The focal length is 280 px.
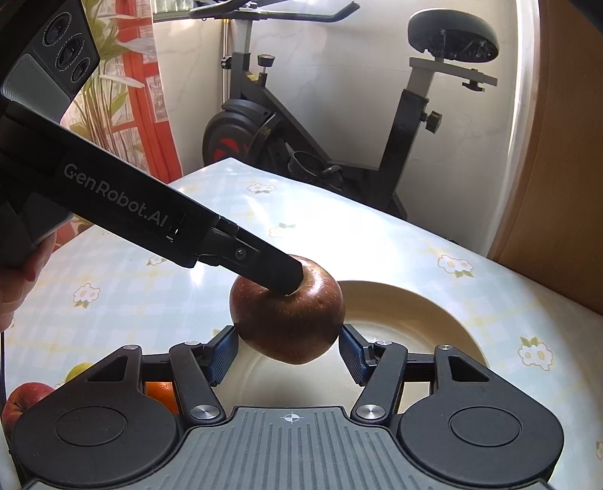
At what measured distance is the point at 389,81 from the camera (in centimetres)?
75.0

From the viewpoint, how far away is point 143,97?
0.614 m

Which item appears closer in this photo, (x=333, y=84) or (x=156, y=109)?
(x=156, y=109)

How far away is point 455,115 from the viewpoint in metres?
0.672

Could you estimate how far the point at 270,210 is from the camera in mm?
383

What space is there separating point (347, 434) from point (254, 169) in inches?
20.82

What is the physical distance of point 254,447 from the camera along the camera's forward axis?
0.047 metres

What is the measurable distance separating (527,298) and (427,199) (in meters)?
0.763

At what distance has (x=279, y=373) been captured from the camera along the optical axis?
0.639 ft

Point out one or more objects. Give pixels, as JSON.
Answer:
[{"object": "green fruit", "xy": [77, 370]}]

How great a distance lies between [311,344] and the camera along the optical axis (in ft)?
0.393

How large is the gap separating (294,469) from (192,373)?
45mm

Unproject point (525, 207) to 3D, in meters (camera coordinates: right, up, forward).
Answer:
(0.279, 0.067, 0.238)

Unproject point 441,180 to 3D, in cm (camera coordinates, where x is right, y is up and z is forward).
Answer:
(52.2, 28.4, 82.7)

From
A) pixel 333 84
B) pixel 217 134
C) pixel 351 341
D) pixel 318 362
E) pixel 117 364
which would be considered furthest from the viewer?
pixel 217 134

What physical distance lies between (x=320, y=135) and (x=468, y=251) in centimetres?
90.7

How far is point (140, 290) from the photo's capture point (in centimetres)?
27.7

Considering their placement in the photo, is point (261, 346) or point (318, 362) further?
point (318, 362)
